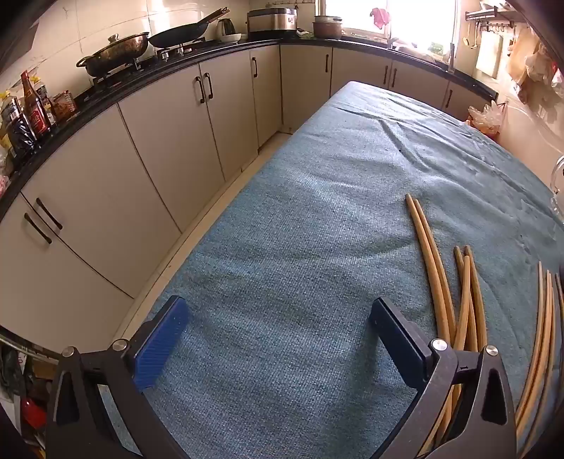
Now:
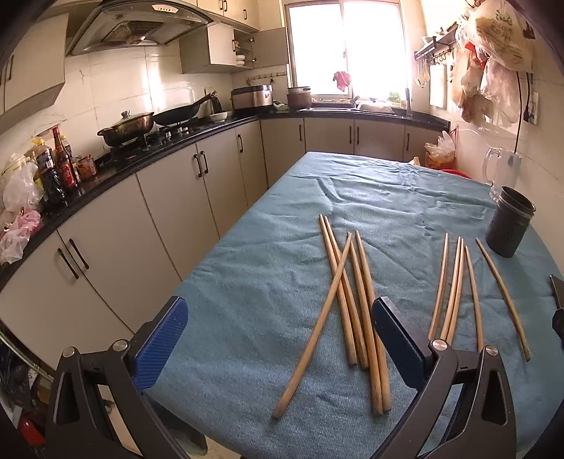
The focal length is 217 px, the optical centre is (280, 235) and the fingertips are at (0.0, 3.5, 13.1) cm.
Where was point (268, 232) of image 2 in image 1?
[317, 225]
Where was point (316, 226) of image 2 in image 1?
[403, 220]
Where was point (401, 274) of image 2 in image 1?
[509, 341]
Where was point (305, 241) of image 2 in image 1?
[391, 259]
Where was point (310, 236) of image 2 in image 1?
[398, 245]
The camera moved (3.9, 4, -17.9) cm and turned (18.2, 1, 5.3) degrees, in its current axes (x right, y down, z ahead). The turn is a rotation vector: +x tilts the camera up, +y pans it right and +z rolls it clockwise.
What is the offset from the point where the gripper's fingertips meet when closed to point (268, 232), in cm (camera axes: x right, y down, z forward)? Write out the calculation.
Match in image 1: (317, 225)
Lens distortion: small
Corrected for the turn = (317, 225) rotated by (-18.2, -1, -5.3) degrees = (316, 292)
Disparity in y = 292 - 232 = 60 px
Pixels from centre = 292 - 235 = 57 px
Depth = (focal length * move down - pixels from centre * move ahead) / disparity = (217 * 4 - 57 * (-17.9)) / 60 = (868 - (-1020.3)) / 60 = 1888.3 / 60 = 31.5 cm
Right of the camera = (x - centre x) * depth / focal length = (268 - 280) * 31.5 / 217 = -1.7 cm
Down from the camera = (y - centre y) * depth / focal length = (232 - 235) * 31.5 / 217 = -0.4 cm
Offset = (right, down, depth) - fingertips = (-1.7, -0.4, 31.5) - (0.0, 3.5, 13.1) = (-1.7, -3.9, 18.4) cm
Would the fingertips close on that exact spot? no
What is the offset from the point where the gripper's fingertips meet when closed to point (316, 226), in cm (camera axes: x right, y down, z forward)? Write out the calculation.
Match in image 1: (403, 220)
Lens distortion: too large to triangulate
Depth ~ 32.4 cm
Right of the camera = (x - centre x) * depth / focal length = (316 - 280) * 32.4 / 217 = 5.4 cm
Down from the camera = (y - centre y) * depth / focal length = (226 - 235) * 32.4 / 217 = -1.3 cm
Offset = (right, down, depth) - fingertips = (5.4, -1.3, 32.4) - (0.0, 3.5, 13.1) = (5.4, -4.8, 19.3) cm
Would the fingertips close on that exact spot? no
